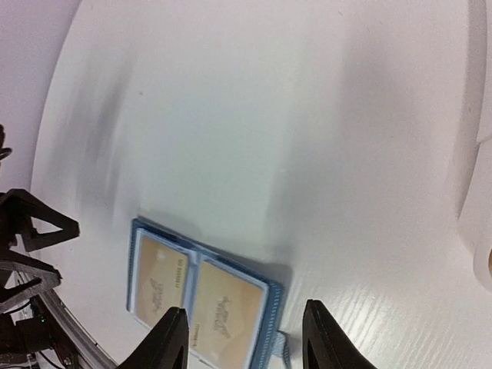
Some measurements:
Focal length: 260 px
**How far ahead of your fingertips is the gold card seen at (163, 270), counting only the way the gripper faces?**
around 0.089 meters

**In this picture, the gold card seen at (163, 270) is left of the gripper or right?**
left

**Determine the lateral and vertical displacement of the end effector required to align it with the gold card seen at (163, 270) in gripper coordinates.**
left: 0.061 meters, down: 0.064 meters

